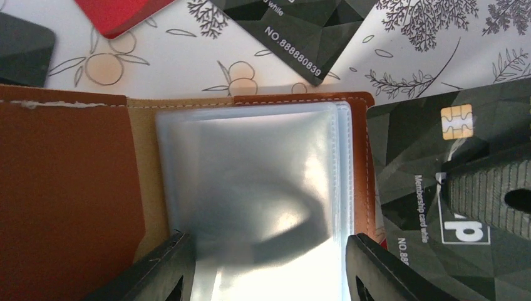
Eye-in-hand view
Which thirds line would the brown card holder at pixel <83, 222> have to cross the centre of the frame to reach: right or left?
right
Would the NumPy slice img[:, img.shape[1] // 2:] include the part of the brown card holder at pixel <83, 222>?
no
